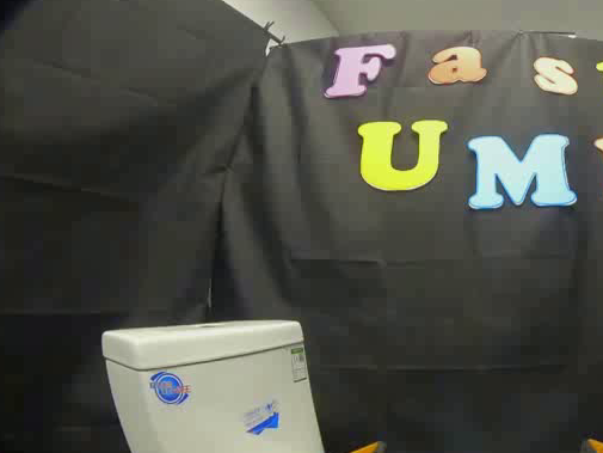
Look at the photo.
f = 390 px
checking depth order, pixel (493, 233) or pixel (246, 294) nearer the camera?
pixel (493, 233)
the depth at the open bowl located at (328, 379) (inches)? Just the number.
Not found.
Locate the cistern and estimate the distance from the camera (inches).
(214, 406), 18.6 inches
